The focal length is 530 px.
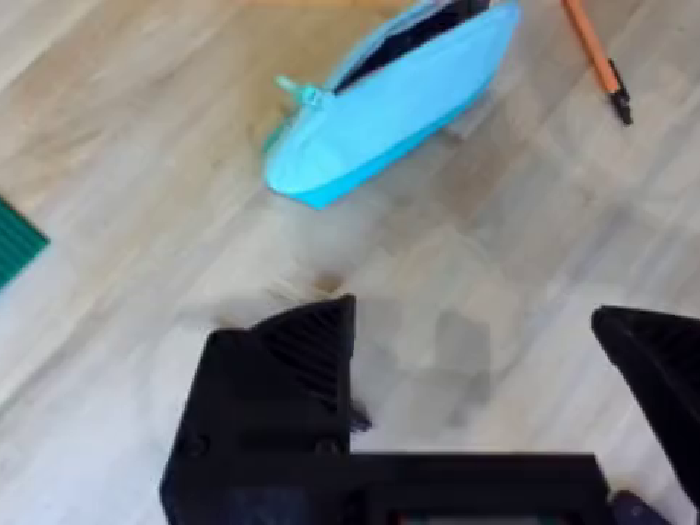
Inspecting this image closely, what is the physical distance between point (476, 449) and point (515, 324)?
0.363 ft

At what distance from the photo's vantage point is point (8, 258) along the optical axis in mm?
417

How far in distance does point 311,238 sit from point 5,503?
0.986ft

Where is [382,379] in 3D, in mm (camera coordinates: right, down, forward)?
(27, 95, 430)

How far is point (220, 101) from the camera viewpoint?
0.46m

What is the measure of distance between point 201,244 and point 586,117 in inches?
14.21

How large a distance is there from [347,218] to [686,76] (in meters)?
0.35

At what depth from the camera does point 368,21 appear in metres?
0.48

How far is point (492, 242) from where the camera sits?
45.7cm

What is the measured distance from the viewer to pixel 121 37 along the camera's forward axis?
0.46 meters

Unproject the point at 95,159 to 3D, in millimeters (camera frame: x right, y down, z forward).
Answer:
(-208, -84, 438)

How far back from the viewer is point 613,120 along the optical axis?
48.7 cm

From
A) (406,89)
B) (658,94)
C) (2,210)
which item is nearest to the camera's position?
(406,89)

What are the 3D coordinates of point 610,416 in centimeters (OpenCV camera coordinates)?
(21.9, 12.9, 44.4)

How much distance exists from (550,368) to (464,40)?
270 mm

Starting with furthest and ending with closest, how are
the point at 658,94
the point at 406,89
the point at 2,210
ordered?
1. the point at 658,94
2. the point at 2,210
3. the point at 406,89

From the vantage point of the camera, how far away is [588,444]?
1.439 ft

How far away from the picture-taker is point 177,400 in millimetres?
413

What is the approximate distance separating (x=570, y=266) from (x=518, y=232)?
0.178 feet

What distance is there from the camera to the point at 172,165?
443 millimetres

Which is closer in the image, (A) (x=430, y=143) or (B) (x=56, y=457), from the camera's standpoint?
(B) (x=56, y=457)

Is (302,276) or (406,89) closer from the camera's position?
(406,89)

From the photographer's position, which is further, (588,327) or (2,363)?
(588,327)
